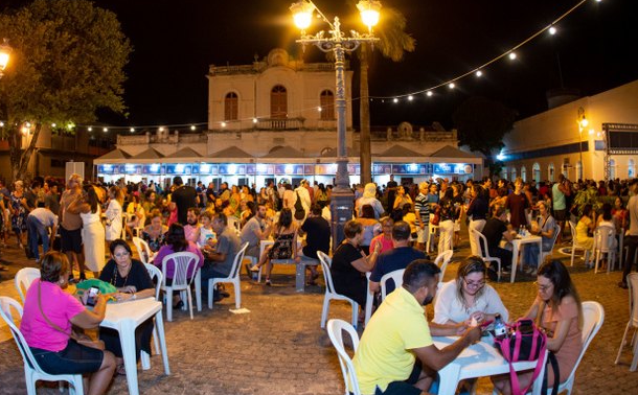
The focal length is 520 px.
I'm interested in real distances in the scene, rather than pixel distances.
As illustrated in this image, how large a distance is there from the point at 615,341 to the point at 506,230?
3.42 metres

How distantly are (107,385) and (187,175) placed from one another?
25.1m

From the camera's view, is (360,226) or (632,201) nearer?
(360,226)

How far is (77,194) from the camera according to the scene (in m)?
8.16

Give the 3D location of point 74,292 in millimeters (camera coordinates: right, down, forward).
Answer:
(-2092, 809, 4383)

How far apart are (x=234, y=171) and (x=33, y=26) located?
11.3 m

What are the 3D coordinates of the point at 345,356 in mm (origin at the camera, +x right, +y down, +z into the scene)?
(152, 933, 3113)

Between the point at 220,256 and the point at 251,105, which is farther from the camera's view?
the point at 251,105

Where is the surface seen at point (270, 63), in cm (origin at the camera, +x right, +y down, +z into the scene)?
(-297, -818, 3123)

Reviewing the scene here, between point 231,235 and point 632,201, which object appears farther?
point 632,201

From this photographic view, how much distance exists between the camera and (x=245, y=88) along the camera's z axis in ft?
103

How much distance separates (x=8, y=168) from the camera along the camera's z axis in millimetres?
38010

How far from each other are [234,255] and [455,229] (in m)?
6.08

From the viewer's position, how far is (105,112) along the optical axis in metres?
44.6

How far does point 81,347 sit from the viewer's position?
3.78 m

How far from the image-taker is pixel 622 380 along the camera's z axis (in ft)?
15.6

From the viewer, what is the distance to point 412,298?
316 centimetres

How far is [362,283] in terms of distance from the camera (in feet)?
19.8

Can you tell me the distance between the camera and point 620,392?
4502mm

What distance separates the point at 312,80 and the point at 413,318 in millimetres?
29043

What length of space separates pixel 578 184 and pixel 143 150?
2095cm

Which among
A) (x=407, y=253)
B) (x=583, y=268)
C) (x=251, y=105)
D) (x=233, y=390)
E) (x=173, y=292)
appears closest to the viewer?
(x=233, y=390)

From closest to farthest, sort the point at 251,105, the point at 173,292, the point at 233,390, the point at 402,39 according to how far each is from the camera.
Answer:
the point at 233,390 < the point at 173,292 < the point at 402,39 < the point at 251,105
